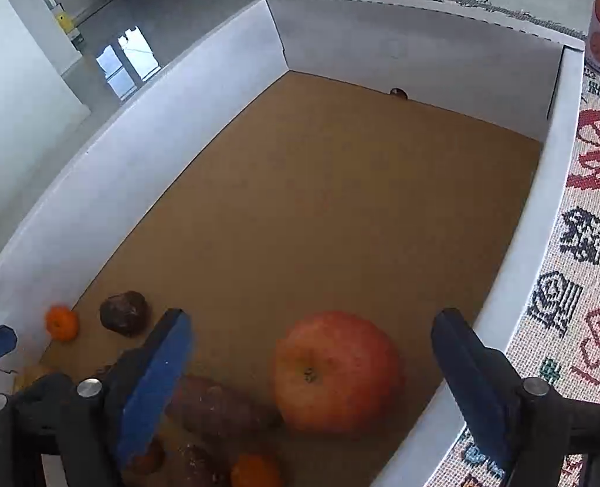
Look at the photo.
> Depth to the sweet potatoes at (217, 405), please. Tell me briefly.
19.6 centimetres.
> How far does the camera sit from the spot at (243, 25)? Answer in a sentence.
That's 31.3 centimetres.
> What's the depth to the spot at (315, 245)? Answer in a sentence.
I'd estimate 26.8 centimetres.
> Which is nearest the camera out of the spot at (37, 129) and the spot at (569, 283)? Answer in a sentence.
The closer one is the spot at (569, 283).
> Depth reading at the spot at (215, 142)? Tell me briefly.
Depth: 36.0 centimetres.
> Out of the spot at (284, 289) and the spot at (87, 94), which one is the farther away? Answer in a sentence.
The spot at (87, 94) is further away.
